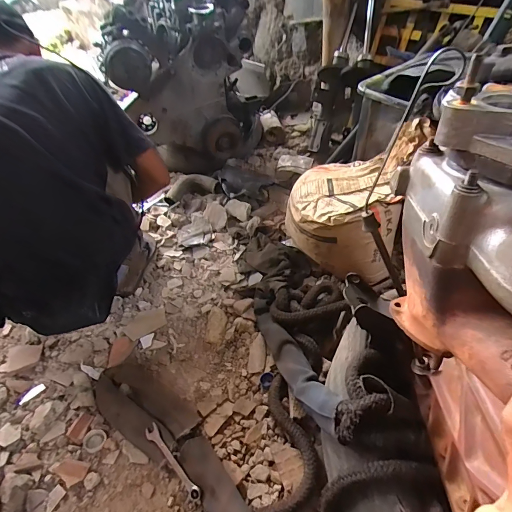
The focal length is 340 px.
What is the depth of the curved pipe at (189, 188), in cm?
134.8
